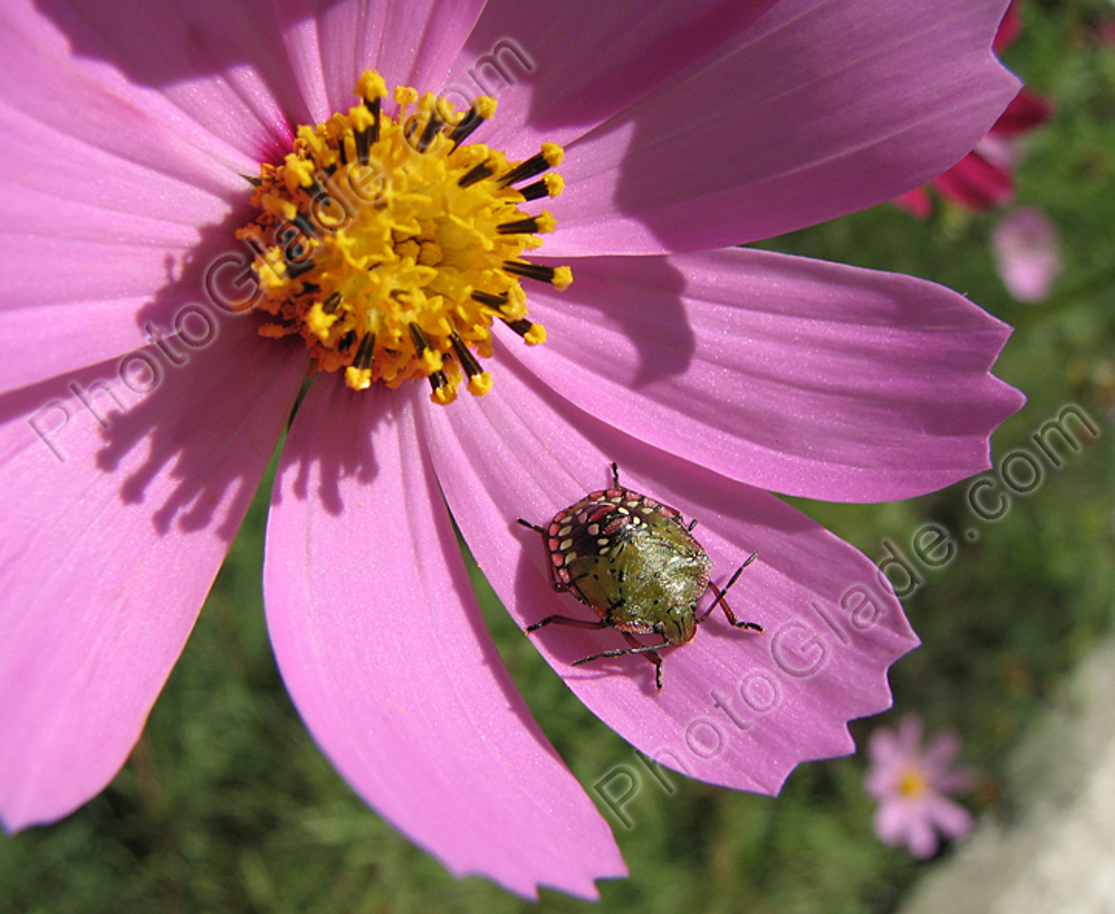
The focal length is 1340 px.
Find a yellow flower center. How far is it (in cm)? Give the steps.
Position in the image: (401, 240)
Edges: (237, 234), (569, 271)
Size in pixels = √((569 − 237)² + (271 − 234)²) = 334 px
Physical size ≈ 1.9 cm
Depth = focal length × physical size / size in pixels = 1340 × 1.9 / 334 = 7.6 cm
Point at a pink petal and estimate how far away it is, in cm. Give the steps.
Position in the image: (412, 656)
Edges: (296, 419), (528, 893)
Size in pixels = √((528 − 296)² + (893 − 419)²) = 528 px
Physical size ≈ 3.0 cm
Depth = focal length × physical size / size in pixels = 1340 × 3.0 / 528 = 7.6 cm
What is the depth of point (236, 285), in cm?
7.4
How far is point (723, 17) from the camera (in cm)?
7.7
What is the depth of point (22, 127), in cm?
6.4
